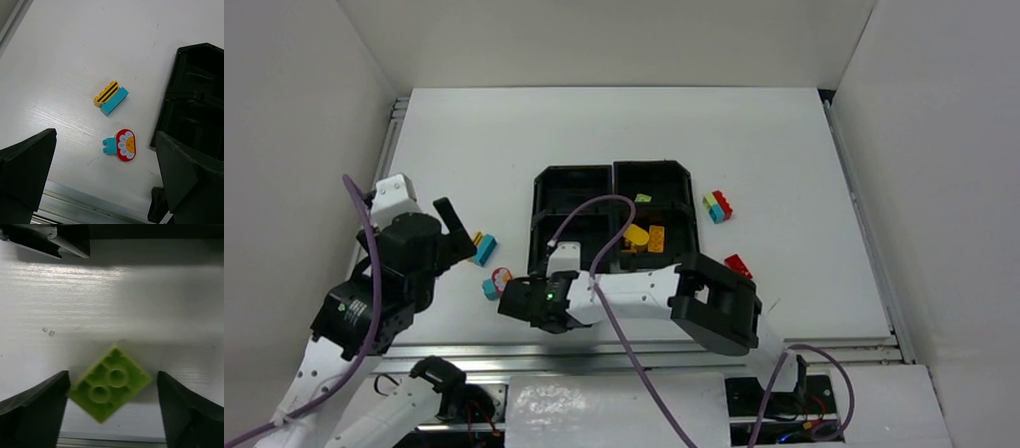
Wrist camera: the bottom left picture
The lime green lego at (109, 382) is located 1.7 cm from the end effector's fingertips.
